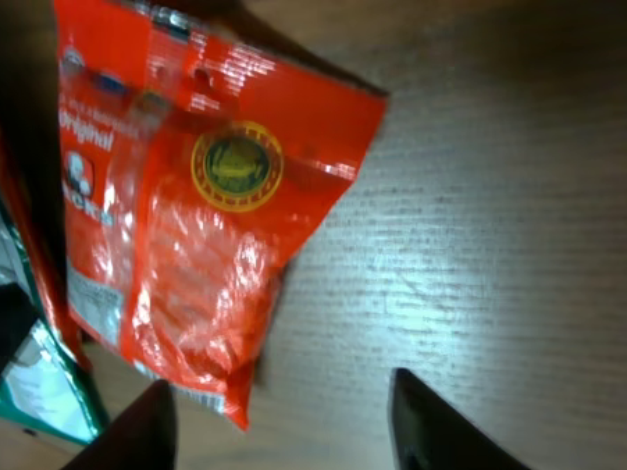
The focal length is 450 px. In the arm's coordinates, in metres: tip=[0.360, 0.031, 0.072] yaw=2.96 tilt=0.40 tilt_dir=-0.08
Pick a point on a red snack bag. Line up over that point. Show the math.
Red snack bag: pixel (216, 138)
Going straight down, the gripper lands at: (363, 249)
Gap right in the image ≈ -0.040 m
Gap up in the image ≈ 0.042 m
Image right, in the arm's axes = (cos(yaw), sin(yaw)) = (cos(2.96), sin(2.96)) = (-0.984, 0.181)
Image up, in the arm's axes = (-sin(yaw), cos(yaw)) = (-0.181, -0.984)
Move = gap right × image right + gap up × image up = -0.040 × (-0.984, 0.181) + 0.042 × (-0.181, -0.984) = (0.032, -0.049) m
New position = tip + move = (0.360, 0.031) + (0.032, -0.049) = (0.392, -0.018) m
Distance to move = √(0.032² + (-0.049)²) = 0.059 m
Already lined up (within 0.02 m)? 0.059 ≥ 0.02, so no
